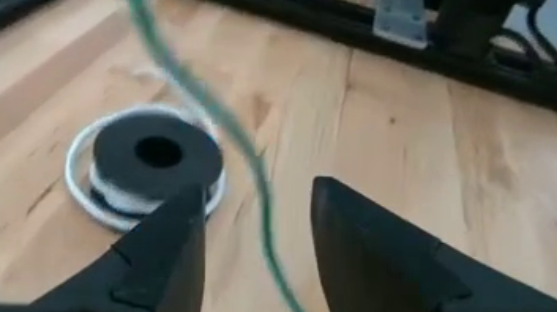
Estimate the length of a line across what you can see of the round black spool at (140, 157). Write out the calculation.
Actual size ≈ 6.6 cm
Endpoints: (93, 157), (221, 157)
Size in the image = 221 - 93 = 128 px
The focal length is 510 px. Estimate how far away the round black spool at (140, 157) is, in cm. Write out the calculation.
Depth = focal length · actual size / size in the image = 510 · 6.6 / 128 = 26.3 cm
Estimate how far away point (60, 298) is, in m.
0.06
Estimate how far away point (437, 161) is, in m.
0.36
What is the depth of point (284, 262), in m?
0.26
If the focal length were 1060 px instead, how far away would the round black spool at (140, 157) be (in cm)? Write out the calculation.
Depth = focal length · actual size / size in the image = 1060 · 6.6 / 128 = 54.7 cm
